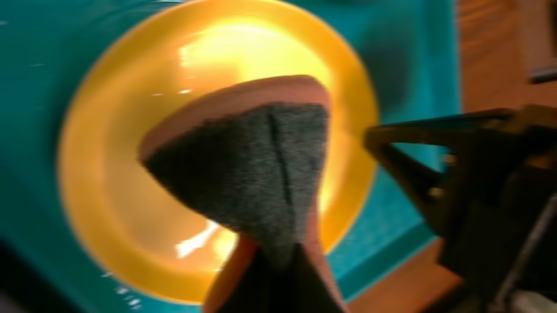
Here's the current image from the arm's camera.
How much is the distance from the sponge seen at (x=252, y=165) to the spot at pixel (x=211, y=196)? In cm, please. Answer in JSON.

{"value_cm": 1.4}

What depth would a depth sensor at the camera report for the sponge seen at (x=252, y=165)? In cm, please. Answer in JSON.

{"value_cm": 7.4}

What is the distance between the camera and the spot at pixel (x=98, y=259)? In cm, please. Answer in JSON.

{"value_cm": 15.8}

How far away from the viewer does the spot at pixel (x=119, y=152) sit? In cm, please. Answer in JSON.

{"value_cm": 15.1}

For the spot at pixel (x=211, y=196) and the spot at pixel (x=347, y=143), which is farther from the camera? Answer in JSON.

{"value": "spot at pixel (x=347, y=143)"}

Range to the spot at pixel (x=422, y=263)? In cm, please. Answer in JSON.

{"value_cm": 30.4}

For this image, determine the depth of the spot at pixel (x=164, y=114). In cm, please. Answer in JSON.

{"value_cm": 15.4}

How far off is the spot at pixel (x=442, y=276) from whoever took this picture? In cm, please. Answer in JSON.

{"value_cm": 33.1}

